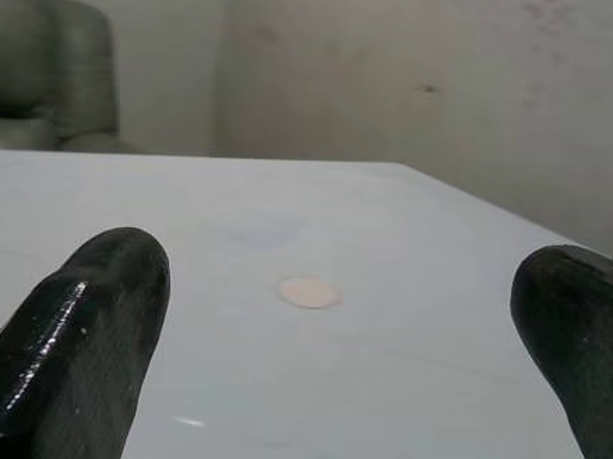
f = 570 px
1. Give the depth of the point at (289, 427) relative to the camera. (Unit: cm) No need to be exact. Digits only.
28
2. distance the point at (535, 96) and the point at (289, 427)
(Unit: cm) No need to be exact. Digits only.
71
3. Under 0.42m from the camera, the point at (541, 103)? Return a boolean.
False
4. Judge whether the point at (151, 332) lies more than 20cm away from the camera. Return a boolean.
False
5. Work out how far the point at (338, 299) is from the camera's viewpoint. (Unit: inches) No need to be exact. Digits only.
16
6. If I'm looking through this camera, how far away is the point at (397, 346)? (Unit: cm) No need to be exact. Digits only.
36
